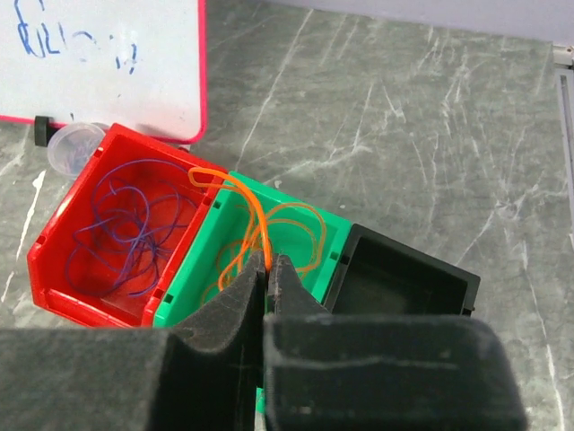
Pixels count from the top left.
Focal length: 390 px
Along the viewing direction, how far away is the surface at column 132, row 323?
35.1 cm.

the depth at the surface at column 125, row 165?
36.3 cm.

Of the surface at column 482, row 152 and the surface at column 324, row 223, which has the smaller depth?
The surface at column 324, row 223.

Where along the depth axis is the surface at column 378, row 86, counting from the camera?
48.2 cm.

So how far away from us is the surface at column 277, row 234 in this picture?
41.2 cm.

